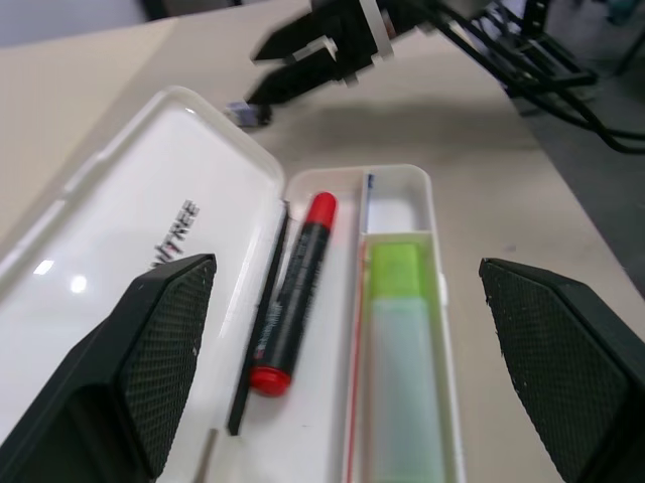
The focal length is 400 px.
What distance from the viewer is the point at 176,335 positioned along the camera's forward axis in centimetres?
7.7

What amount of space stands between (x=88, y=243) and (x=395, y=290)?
0.446ft

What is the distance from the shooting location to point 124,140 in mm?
189

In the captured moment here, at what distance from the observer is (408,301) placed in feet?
0.62

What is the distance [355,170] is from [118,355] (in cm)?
21.6

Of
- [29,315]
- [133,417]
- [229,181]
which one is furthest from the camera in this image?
[229,181]

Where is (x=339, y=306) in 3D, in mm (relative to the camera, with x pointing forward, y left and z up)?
(198, -9, -32)

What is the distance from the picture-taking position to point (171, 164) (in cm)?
20.8

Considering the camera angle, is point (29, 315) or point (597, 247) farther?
point (597, 247)

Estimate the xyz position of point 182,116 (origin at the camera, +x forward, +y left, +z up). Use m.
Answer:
(0.232, 0.081, 0.074)

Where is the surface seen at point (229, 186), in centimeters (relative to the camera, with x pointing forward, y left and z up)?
(23.3, 5.4, 3.3)

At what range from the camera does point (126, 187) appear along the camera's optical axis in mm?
181

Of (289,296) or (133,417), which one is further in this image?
(289,296)

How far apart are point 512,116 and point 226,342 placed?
258mm

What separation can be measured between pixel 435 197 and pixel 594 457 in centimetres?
19.3

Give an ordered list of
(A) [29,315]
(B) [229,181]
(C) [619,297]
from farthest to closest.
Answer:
(B) [229,181] → (C) [619,297] → (A) [29,315]

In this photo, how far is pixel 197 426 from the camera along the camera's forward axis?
0.15 meters

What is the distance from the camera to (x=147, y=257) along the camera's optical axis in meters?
0.17

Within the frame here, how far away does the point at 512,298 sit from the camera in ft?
0.29

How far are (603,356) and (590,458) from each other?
1.7cm

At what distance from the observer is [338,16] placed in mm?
264

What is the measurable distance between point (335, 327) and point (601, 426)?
0.441 feet

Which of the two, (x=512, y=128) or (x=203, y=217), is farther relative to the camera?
(x=512, y=128)
